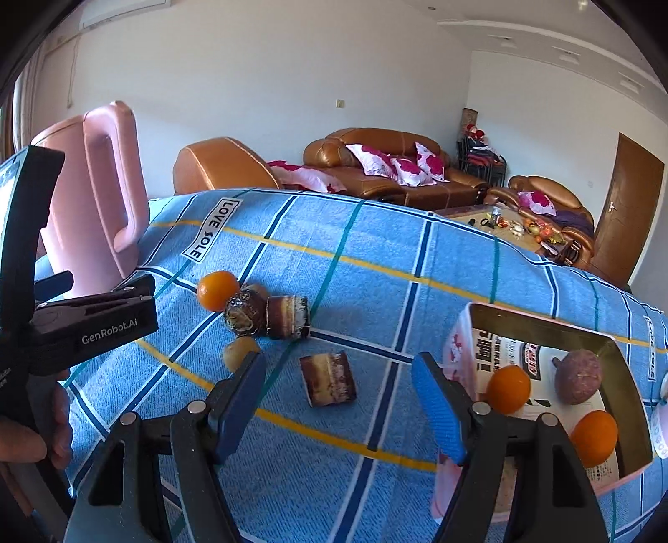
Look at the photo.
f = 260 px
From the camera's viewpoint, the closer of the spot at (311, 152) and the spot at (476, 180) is the spot at (311, 152).
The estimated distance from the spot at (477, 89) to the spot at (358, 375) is 4858 mm.
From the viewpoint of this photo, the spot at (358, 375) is 176 mm away.
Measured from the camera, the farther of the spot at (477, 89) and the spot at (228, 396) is the spot at (477, 89).
